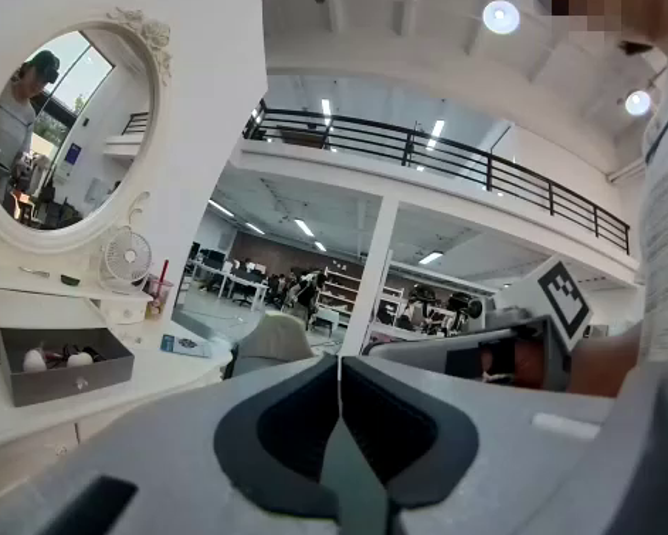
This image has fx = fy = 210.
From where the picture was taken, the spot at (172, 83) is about 0.46m away.
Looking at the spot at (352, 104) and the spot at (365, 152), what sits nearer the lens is the spot at (365, 152).
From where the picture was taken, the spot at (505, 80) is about 2.30m away.
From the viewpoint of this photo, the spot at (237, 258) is 5.05m away.
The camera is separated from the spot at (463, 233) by 3.48m.
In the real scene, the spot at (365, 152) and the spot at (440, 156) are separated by 1.28m, point to point.
